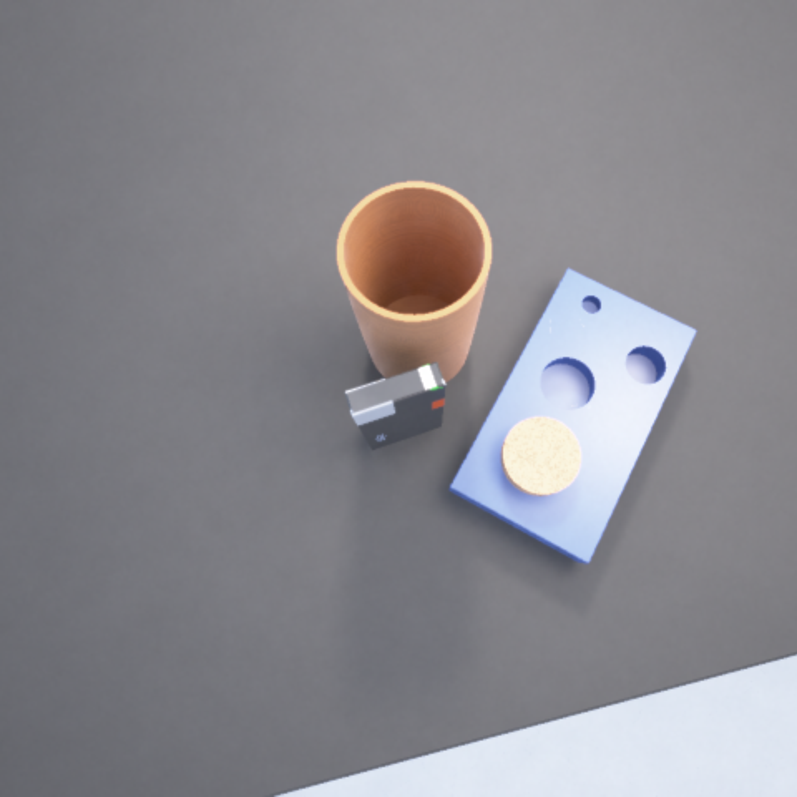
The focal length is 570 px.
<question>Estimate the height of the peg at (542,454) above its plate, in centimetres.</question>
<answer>1</answer>
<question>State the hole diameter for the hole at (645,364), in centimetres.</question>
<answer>2</answer>
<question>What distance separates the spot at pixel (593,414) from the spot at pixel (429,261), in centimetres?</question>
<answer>12</answer>
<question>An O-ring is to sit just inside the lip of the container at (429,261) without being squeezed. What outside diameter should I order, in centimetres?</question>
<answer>6</answer>
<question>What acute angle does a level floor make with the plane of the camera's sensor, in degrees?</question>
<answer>15</answer>
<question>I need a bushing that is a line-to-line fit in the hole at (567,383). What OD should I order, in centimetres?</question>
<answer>3</answer>
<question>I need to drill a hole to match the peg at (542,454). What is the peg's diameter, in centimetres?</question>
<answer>4</answer>
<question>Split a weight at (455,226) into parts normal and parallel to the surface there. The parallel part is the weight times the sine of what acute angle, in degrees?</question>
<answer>90</answer>
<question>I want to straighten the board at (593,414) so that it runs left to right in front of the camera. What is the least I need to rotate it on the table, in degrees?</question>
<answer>60</answer>
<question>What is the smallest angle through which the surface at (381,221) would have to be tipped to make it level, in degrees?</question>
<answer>90</answer>
